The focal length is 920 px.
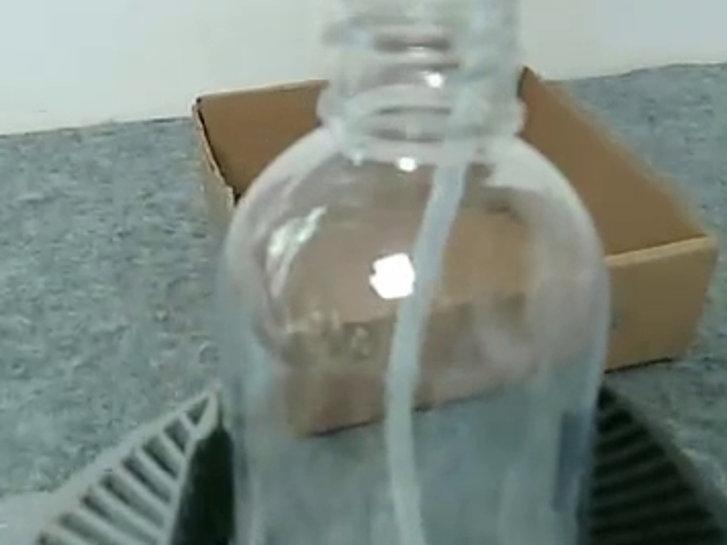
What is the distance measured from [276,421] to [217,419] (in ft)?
0.040

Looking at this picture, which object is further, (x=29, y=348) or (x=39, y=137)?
(x=39, y=137)

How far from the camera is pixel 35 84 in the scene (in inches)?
20.17

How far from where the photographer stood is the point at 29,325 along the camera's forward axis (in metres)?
0.383

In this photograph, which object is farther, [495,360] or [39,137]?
[39,137]

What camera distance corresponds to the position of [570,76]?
0.587 m

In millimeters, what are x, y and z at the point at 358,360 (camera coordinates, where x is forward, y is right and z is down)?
(101, -1, 10)

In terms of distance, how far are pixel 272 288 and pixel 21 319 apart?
31.3 centimetres

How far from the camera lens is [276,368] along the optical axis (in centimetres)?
10.5

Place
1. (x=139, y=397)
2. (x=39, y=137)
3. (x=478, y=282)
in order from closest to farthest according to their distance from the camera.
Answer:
1. (x=478, y=282)
2. (x=139, y=397)
3. (x=39, y=137)

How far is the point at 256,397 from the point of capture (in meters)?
0.110

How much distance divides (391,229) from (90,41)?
0.455m

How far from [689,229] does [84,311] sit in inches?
9.63

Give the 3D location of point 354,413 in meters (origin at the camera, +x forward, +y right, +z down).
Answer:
(0.104, -0.001, 0.016)

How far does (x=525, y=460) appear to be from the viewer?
0.352 feet

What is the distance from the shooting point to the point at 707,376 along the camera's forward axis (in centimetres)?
34.2

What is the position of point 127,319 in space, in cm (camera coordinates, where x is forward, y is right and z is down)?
(38.3, -9.9, 2.0)

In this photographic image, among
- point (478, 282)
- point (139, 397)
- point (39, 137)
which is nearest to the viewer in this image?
point (478, 282)

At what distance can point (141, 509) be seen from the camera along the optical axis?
10.0cm

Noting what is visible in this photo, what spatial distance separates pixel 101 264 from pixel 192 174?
83 millimetres

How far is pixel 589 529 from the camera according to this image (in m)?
0.095

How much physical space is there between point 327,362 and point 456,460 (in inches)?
0.73

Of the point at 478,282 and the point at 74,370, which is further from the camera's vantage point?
the point at 74,370
